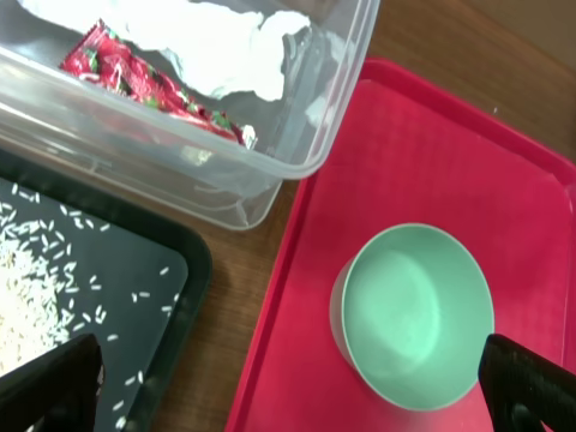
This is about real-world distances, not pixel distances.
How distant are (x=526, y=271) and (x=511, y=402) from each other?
324 mm

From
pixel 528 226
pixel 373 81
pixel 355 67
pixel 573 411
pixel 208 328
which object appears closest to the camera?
pixel 573 411

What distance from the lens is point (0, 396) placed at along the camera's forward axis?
6.5 centimetres

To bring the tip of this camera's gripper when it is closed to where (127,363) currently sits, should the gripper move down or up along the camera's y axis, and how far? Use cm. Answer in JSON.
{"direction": "down", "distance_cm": 5.5}

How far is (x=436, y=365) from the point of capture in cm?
28.5

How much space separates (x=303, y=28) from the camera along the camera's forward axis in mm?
311

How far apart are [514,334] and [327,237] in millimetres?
194

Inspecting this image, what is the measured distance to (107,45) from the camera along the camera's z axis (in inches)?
9.96

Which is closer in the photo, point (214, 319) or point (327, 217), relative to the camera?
point (214, 319)

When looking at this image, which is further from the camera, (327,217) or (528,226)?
(528,226)

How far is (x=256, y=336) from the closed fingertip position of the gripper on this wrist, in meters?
0.17

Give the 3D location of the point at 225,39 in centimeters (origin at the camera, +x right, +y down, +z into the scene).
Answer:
(-4.5, -12.6, 27.7)

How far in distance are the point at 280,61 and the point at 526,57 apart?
1.000ft

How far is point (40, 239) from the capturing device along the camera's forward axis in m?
0.24

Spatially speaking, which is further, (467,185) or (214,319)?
(467,185)

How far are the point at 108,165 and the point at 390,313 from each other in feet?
0.75

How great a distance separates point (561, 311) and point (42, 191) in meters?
0.44

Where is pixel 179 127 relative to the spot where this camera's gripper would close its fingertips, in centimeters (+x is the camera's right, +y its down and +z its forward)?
(-4.9, -7.3, 7.9)

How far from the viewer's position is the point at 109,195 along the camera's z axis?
22.1 cm

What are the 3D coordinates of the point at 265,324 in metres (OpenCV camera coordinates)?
(-0.015, 0.073, 0.261)

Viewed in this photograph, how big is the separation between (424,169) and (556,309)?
18.4 cm

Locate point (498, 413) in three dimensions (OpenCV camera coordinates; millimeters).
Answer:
(48, 45, 87)

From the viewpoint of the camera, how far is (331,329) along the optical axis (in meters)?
0.28

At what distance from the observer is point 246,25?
0.28m

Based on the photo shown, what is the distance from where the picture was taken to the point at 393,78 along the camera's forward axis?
34.0 centimetres

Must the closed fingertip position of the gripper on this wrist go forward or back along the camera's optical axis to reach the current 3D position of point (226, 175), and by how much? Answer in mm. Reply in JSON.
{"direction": "forward", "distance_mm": 151}

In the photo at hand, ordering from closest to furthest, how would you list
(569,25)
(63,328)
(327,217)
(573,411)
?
(573,411)
(63,328)
(327,217)
(569,25)
